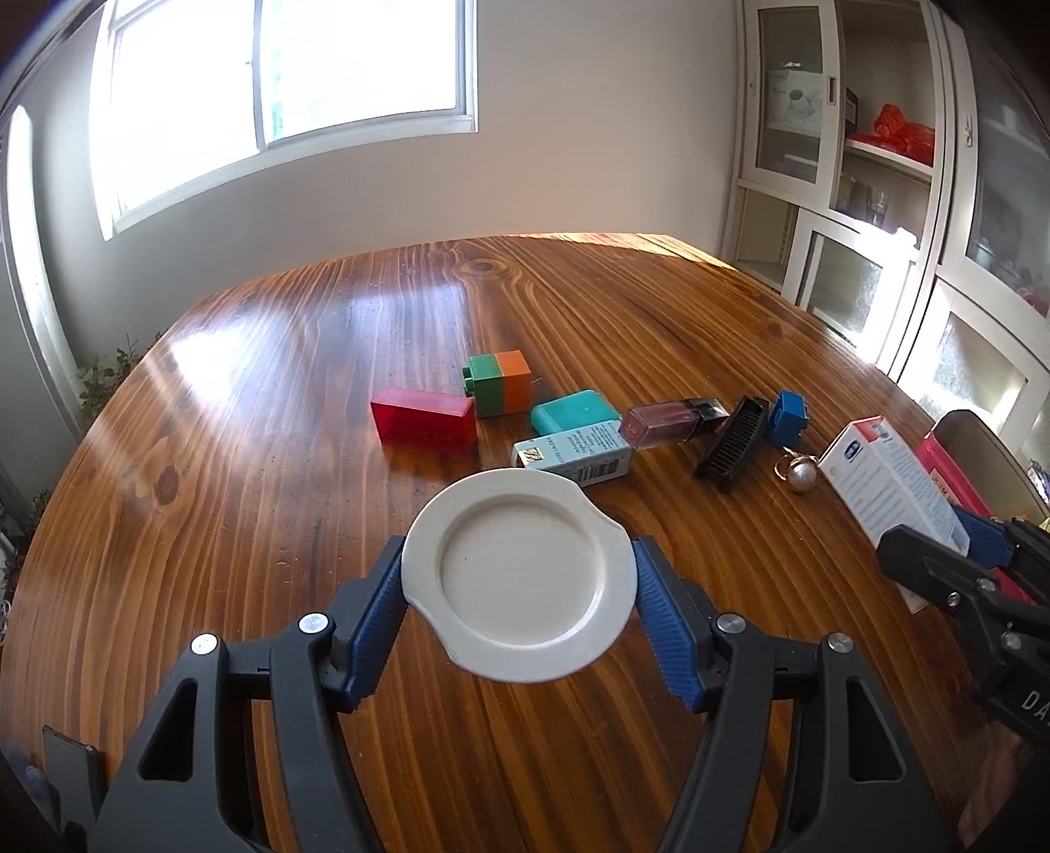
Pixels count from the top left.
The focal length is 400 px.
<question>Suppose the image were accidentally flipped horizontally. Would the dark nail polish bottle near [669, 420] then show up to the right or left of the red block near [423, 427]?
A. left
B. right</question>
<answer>A</answer>
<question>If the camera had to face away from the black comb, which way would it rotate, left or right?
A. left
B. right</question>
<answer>A</answer>
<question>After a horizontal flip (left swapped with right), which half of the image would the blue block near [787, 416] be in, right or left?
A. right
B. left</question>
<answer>B</answer>
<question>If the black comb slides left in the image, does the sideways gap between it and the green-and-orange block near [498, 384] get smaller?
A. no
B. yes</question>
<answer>B</answer>
